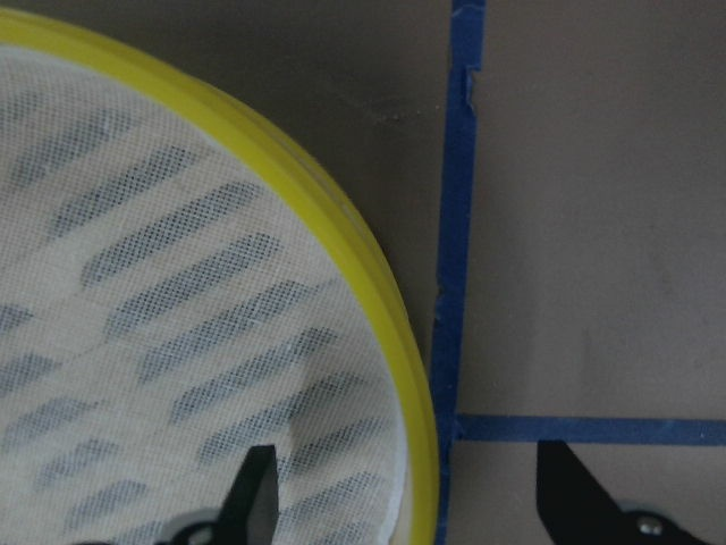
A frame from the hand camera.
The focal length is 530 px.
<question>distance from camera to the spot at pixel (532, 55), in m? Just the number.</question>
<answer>0.160</answer>
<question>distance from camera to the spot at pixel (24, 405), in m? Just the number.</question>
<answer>0.159</answer>
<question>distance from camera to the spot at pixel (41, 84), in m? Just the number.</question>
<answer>0.132</answer>
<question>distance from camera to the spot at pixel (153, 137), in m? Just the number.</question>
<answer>0.138</answer>
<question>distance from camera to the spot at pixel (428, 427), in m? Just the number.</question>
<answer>0.119</answer>
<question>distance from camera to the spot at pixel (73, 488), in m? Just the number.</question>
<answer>0.164</answer>
